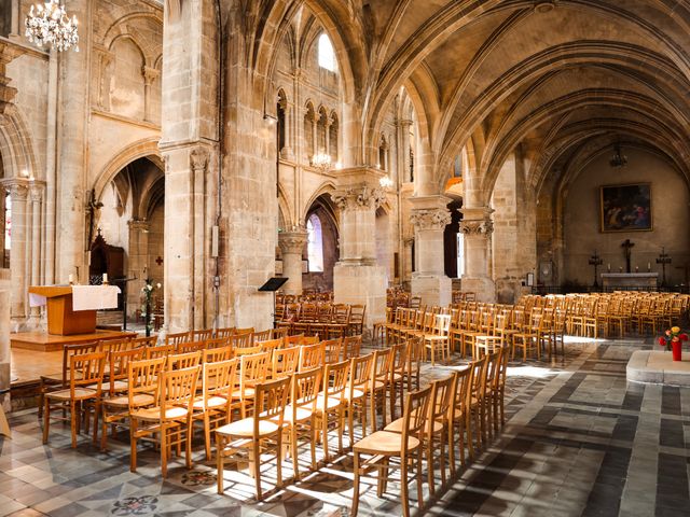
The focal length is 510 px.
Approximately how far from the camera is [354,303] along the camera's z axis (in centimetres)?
1277

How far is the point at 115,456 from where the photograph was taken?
443 cm

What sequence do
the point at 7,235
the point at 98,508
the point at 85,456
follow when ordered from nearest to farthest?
the point at 98,508, the point at 85,456, the point at 7,235

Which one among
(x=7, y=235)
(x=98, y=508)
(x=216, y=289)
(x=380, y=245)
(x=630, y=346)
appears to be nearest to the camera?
(x=98, y=508)

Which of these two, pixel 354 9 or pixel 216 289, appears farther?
pixel 354 9

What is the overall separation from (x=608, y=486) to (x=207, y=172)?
7.50 meters

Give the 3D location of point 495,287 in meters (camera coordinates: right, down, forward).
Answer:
(6.53, 1.24, 21.92)

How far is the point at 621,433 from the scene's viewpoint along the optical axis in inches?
200

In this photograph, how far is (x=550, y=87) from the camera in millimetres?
19750

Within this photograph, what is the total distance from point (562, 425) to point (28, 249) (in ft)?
46.8

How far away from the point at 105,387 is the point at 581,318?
1163 centimetres

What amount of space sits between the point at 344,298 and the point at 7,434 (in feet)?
28.7

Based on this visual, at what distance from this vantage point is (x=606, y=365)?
890 centimetres

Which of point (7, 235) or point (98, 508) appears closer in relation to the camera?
point (98, 508)

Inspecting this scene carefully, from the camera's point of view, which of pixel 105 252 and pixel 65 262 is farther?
pixel 105 252

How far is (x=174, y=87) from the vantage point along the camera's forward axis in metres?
9.08

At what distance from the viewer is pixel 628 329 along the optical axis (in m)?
14.9

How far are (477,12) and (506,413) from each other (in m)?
11.0

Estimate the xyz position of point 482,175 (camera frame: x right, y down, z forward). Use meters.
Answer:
(5.42, -3.29, 19.91)

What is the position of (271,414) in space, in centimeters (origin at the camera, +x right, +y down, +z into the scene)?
(-58, 122, 395)

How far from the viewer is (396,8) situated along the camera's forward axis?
12648mm

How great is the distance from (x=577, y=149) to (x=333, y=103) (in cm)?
1421

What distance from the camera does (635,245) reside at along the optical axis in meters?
28.1
